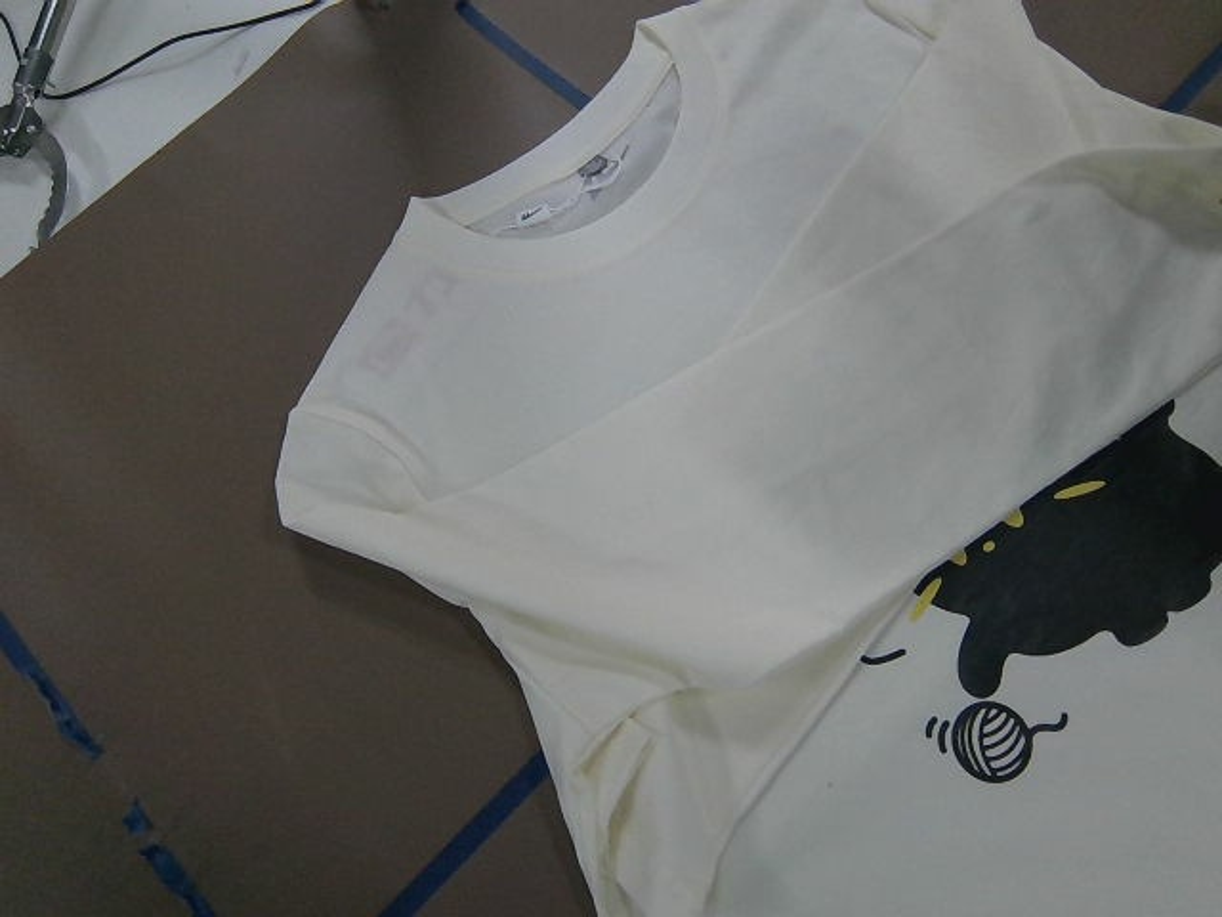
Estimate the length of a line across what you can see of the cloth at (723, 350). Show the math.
Physical span ≈ 29.8 cm
Edge pixels: (519, 162), (947, 557)
Apparent span = √((947 − 519)² + (557 − 162)²) = 582 px
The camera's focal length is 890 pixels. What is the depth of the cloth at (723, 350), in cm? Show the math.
Distance from the camera = focal length × physical span ÷ apparent span = 890 × 29.8 ÷ 582 = 45.6 cm
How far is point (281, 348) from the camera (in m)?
0.458
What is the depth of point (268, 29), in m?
0.680
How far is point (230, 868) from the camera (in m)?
0.372
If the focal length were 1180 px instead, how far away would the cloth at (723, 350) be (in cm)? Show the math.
Distance from the camera = focal length × physical span ÷ apparent span = 1180 × 29.8 ÷ 582 = 60.4 cm
